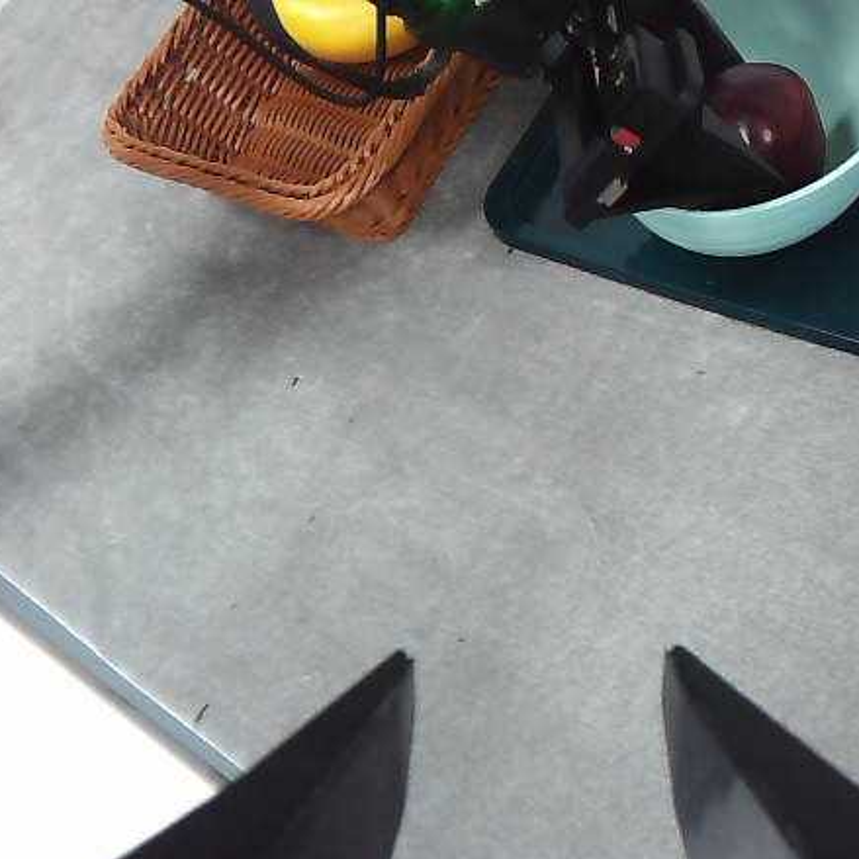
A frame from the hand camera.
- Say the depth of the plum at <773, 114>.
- about 32.2 cm
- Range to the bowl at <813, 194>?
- about 30.7 cm
